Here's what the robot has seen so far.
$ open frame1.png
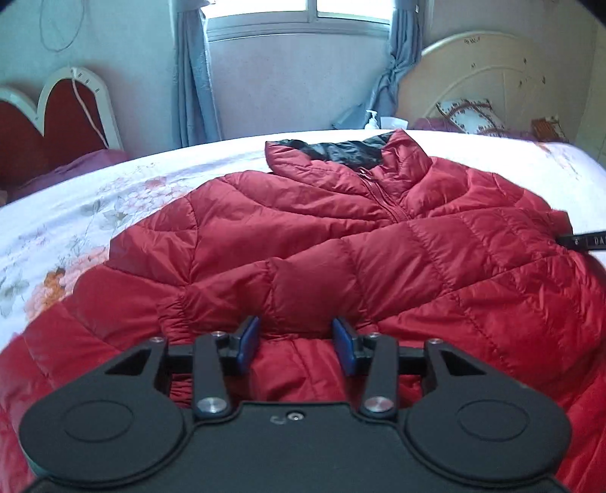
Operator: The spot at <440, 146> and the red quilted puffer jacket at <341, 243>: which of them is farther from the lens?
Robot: The spot at <440, 146>
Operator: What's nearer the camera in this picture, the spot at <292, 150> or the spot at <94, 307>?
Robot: The spot at <94, 307>
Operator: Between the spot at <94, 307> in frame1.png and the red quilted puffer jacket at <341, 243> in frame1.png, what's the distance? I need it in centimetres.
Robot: 18.0 centimeters
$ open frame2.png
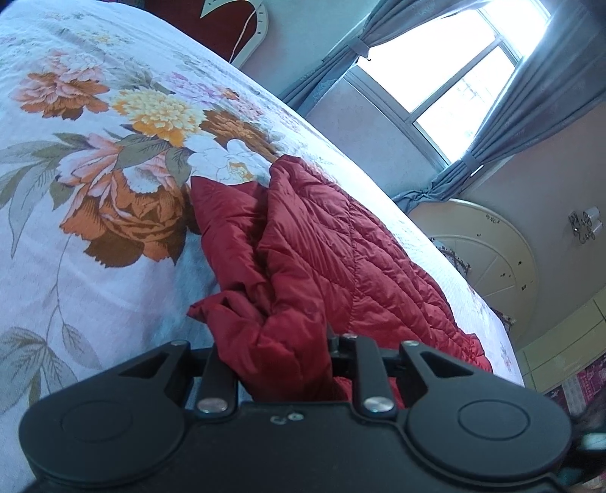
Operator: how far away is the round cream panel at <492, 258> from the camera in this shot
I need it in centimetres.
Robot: 166.9 centimeters
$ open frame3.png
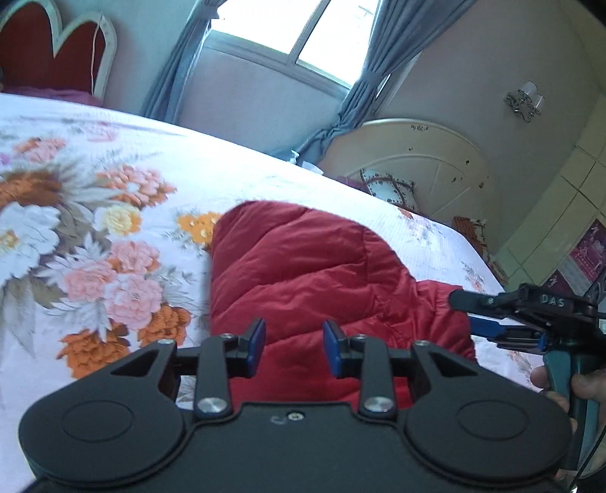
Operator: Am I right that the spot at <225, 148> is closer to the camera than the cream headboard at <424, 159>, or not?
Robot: Yes
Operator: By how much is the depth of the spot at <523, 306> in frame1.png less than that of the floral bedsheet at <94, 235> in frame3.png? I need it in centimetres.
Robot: 12.0 centimeters
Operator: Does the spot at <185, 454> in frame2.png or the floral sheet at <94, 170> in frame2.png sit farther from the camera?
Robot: The floral sheet at <94, 170> in frame2.png
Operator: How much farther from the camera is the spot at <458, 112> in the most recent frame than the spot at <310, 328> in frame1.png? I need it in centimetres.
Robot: 127.7 centimeters
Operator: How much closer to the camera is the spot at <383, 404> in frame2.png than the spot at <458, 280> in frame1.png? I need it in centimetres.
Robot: 11.1 centimeters
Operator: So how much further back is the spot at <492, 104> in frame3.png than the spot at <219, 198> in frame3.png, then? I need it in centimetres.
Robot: 93.0 centimeters
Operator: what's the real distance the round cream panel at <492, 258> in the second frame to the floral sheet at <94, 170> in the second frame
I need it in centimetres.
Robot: 216.4 centimeters
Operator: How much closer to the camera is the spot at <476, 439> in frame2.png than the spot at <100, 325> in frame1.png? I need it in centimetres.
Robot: 10.5 centimeters
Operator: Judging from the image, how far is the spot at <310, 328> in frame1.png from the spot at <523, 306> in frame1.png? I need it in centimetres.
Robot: 15.7 centimeters
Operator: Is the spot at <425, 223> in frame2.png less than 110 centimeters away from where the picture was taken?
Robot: No
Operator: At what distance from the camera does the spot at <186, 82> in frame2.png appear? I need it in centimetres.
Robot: 34.4 centimeters
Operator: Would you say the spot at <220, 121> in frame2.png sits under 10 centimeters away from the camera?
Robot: No
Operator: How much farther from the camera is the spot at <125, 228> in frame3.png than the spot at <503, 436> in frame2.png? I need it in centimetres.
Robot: 26.6 centimeters
